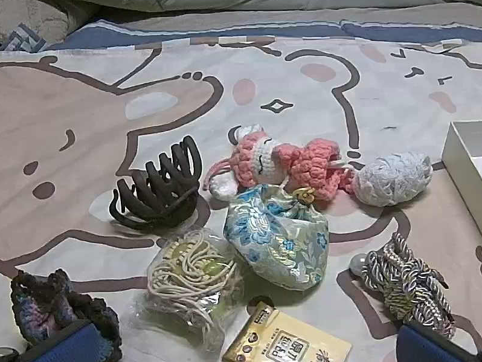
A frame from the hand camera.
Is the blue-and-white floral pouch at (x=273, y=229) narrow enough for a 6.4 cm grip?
No
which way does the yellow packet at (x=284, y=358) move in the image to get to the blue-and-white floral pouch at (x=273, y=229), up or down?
up
